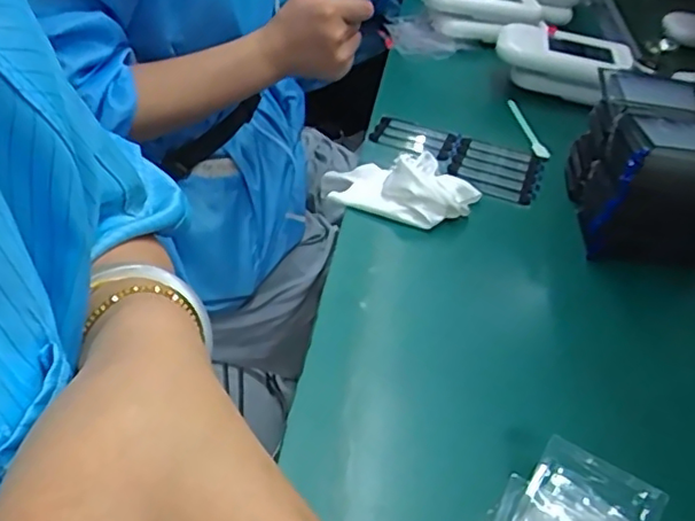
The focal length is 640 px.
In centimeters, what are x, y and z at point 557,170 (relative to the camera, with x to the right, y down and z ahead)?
(20.0, -8.5, 61.1)

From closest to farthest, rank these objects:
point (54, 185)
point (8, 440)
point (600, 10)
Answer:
point (8, 440)
point (54, 185)
point (600, 10)

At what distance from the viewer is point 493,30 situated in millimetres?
816

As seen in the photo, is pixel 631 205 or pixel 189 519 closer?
pixel 189 519

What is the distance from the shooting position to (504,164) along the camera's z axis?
2.067ft

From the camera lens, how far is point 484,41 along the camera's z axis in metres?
0.822

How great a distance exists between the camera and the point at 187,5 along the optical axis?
600 mm

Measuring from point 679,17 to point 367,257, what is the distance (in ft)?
2.523

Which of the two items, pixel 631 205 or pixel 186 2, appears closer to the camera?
pixel 631 205

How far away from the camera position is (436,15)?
85.5 cm

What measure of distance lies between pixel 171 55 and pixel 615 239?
0.441 m

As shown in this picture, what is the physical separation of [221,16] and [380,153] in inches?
8.28

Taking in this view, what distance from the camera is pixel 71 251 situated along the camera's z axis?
0.630 feet

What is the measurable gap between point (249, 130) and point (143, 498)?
69.4 cm

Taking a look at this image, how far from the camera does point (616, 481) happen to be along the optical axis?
315mm

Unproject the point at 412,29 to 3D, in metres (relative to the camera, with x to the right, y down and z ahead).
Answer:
(0.086, -0.307, 0.855)

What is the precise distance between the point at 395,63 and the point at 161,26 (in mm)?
337

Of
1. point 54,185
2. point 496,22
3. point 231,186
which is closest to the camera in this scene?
point 54,185

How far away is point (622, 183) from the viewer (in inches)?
18.80

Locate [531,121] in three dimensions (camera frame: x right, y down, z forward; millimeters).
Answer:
(199, -151, 695)

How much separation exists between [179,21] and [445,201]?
0.306 metres

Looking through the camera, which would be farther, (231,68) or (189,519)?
(231,68)

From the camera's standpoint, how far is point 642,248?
0.525 meters
